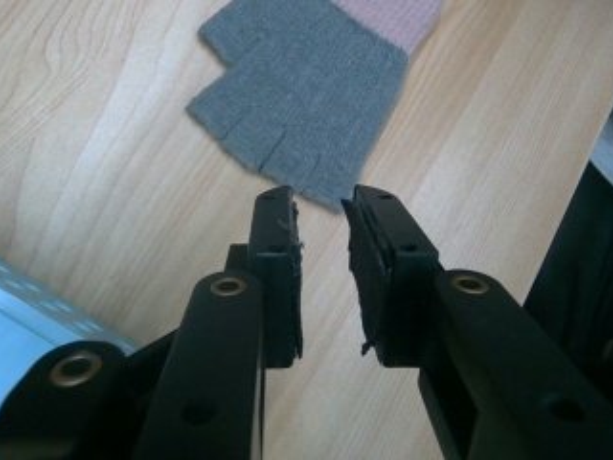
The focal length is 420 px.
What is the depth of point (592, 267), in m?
0.243
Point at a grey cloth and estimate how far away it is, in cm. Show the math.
Position in the image: (294, 110)
Edges: (217, 51), (379, 129)
Size in the image = sqrt((379 - 217)^2 + (129 - 51)^2) = 180 px
Actual size: about 9.6 cm
Depth = focal length * actual size / size in the image = 420 * 9.6 / 180 = 22.4 cm
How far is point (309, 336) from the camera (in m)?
0.203
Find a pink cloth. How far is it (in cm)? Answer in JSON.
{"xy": [401, 20], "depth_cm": 24.4}
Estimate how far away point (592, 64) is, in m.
0.261
